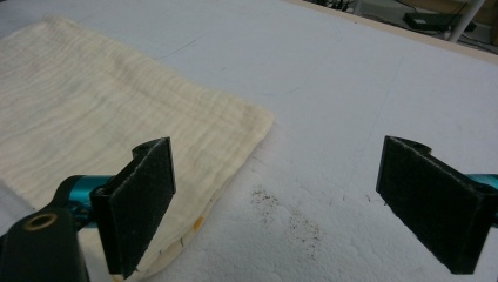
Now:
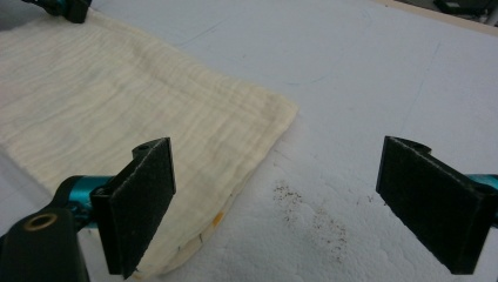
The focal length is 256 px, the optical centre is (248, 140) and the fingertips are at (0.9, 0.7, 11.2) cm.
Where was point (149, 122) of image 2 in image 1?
[131, 133]
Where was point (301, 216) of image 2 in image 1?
[277, 218]
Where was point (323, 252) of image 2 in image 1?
[298, 250]
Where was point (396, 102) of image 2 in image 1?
[365, 111]
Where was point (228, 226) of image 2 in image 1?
[208, 229]
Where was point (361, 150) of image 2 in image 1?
[333, 155]
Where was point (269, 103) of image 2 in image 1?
[247, 113]
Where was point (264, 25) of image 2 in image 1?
[242, 39]
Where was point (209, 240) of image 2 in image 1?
[190, 243]
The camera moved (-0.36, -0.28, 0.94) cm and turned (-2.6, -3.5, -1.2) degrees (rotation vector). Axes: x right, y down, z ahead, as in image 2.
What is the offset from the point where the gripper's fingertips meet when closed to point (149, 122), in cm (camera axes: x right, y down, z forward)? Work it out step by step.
Match in image 1: (131, 133)
Lens distortion: small
With the camera's turn undone = (131, 133) rotated by (2.6, 3.5, 1.2) degrees = (149, 119)
Parallax in y = 119 − 122 = -3 px, too small to triangulate
Depth ≈ 18.8 cm
Right of the camera = (x − centre x) × depth ÷ focal length = (149 − 248) × 18.8 ÷ 256 = -7.3 cm
Down from the camera = (y − centre y) × depth ÷ focal length = (122 − 140) × 18.8 ÷ 256 = -1.3 cm
Offset = (right, down, depth) − fingertips = (-7.3, -1.3, 18.8) − (0.9, 0.7, 11.2) = (-8.2, -2.0, 7.6) cm
Is that point where the fingertips would close? no
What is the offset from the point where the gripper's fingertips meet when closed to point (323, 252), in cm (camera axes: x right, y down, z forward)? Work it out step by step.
Match in image 1: (298, 250)
Lens distortion: small
With the camera's turn undone = (298, 250) rotated by (2.6, 3.5, 1.2) degrees = (311, 239)
Parallax in y = 239 − 252 = -13 px
Pixels from centre = 239 − 140 = 99 px
Depth = (focal length × move down − pixels from centre × move ahead) ÷ parallax = (256 × (-0.28) − 99 × 0.94) ÷ (-13) = (-71.68 − 93.06) ÷ (-13) = -164.74 ÷ (-13) = 12.7 cm
Right of the camera = (x − centre x) × depth ÷ focal length = (323 − 248) × 12.7 ÷ 256 = 3.7 cm
Down from the camera = (y − centre y) × depth ÷ focal length = (252 − 140) × 12.7 ÷ 256 = 5.6 cm
Offset = (right, down, depth) − fingertips = (3.7, 5.6, 12.7) − (0.9, 0.7, 11.2) = (2.8, 4.9, 1.5) cm
Is that point where the fingertips would close? no
